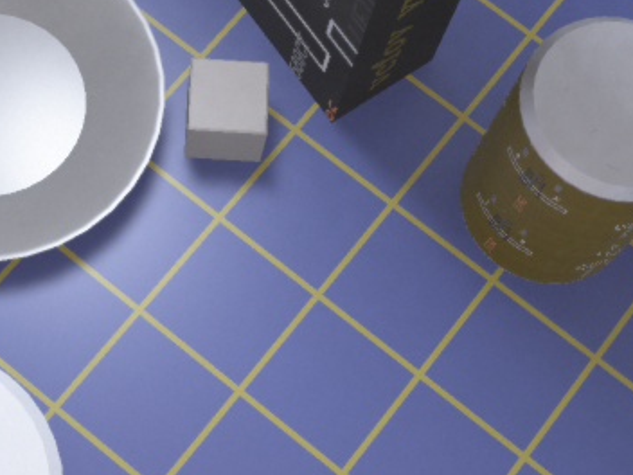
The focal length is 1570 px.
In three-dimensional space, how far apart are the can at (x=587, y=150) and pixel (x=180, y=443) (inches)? 7.8 in.
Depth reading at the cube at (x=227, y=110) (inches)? 25.4 in.
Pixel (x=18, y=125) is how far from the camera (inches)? 26.0 in.
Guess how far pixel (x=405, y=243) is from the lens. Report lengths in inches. 26.4 in.
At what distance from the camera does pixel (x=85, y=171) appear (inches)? 25.6 in.
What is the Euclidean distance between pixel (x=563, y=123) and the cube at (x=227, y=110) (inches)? 5.7 in.
